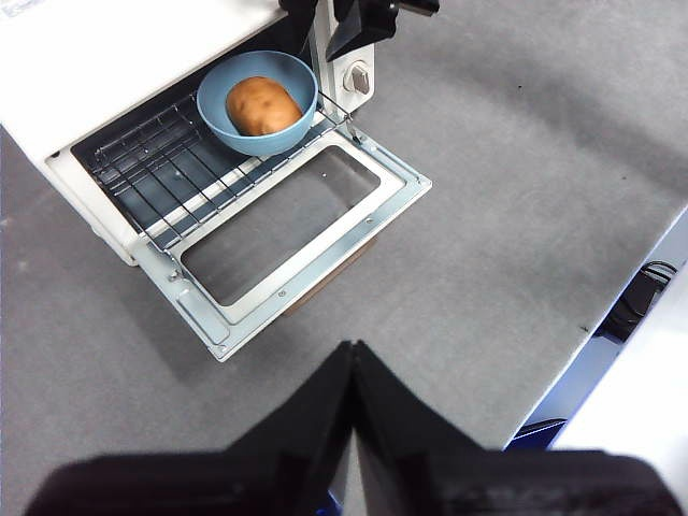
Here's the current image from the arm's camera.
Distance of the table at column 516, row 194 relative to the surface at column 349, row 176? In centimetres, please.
20.2 cm.
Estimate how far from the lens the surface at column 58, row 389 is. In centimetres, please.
49.1 cm.
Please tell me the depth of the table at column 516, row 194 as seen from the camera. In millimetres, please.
583 mm.
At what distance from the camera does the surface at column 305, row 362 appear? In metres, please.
0.495 m.
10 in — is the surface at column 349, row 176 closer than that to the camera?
No.
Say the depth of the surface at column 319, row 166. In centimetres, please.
61.9 cm.
